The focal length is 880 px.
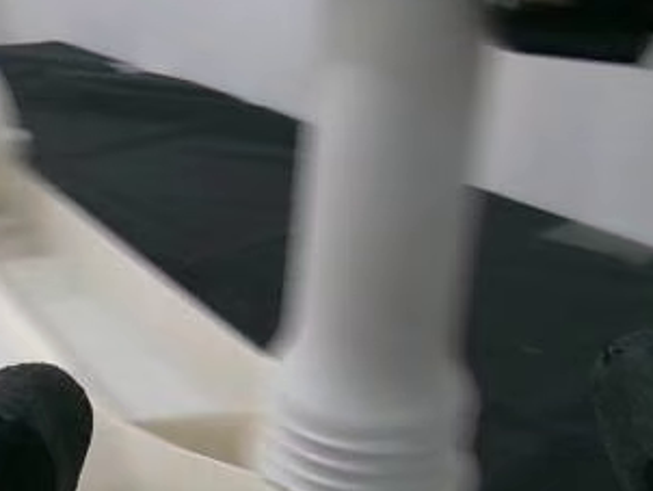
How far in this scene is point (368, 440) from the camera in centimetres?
22.4

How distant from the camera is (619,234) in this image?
1.774 ft

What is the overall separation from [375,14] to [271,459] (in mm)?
118

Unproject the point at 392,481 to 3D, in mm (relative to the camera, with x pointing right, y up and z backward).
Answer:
(17, -61, -225)

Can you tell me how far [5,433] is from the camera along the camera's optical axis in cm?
7.8

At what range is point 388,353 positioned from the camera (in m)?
0.222

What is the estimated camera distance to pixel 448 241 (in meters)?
0.217

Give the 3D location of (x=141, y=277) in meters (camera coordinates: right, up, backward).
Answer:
(-0.075, -0.013, -0.353)

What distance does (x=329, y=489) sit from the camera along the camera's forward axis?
0.223 metres

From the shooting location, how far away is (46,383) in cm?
9.3

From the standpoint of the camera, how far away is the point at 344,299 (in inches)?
8.66

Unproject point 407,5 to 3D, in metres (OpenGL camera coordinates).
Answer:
(0.017, 0.049, -0.183)

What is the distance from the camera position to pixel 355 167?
20.7 cm
